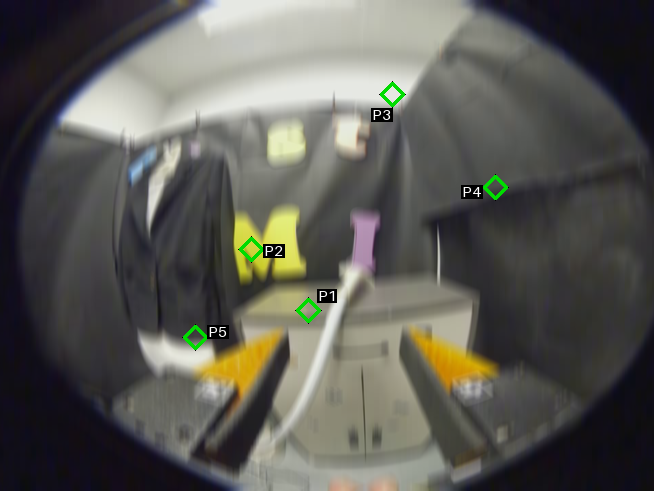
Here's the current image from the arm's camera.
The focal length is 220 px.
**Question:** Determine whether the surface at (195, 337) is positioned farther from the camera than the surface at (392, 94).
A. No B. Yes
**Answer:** A

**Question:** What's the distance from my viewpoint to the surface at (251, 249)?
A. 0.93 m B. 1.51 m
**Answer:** A

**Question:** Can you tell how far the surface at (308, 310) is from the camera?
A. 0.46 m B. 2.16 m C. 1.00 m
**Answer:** A

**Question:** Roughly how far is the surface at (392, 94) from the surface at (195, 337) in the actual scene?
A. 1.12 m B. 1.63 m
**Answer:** B

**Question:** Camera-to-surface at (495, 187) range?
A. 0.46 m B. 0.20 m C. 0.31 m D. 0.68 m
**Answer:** A

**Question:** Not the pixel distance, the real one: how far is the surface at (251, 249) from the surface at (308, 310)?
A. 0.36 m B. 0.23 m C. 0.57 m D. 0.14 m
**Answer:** C

